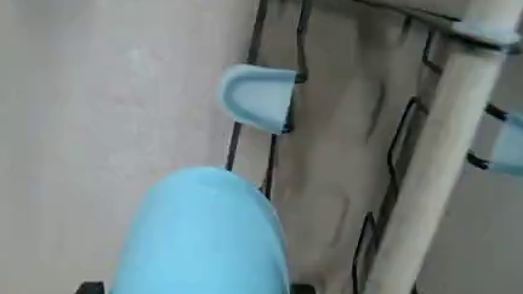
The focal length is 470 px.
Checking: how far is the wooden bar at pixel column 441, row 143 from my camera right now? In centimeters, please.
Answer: It's roughly 12.6cm from the lens.
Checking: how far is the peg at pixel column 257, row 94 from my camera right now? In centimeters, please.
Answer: It's roughly 15.3cm from the lens.
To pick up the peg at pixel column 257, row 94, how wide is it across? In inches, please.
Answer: 0.9in
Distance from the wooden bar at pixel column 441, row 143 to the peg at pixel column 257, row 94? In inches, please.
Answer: roughly 2.2in
